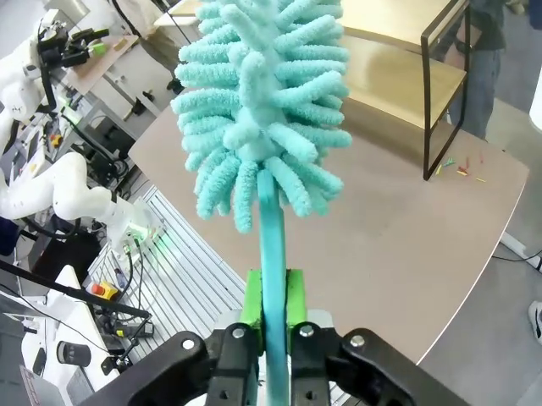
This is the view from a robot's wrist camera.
### Camera-to-shelves @ (x=406, y=77) range?
A) 99 in
B) 36 in
C) 60 in
D) 22 in
D) 22 in

### What depth does the camera see the brown desk @ (x=373, y=228) at?
A) 35 in
B) 24 in
B) 24 in

### Which would the camera see as farther away: the point at (x=341, y=304) or the teal duster @ (x=262, y=110)?
A) the point at (x=341, y=304)
B) the teal duster @ (x=262, y=110)
A) the point at (x=341, y=304)

### If you measured from the camera, would the point at (x=288, y=174) or the point at (x=367, y=365) be closer?
A) the point at (x=367, y=365)
B) the point at (x=288, y=174)
A) the point at (x=367, y=365)

### From where this photo was taken, how far away is the point at (x=310, y=42)? Roughly is fine.
4 in

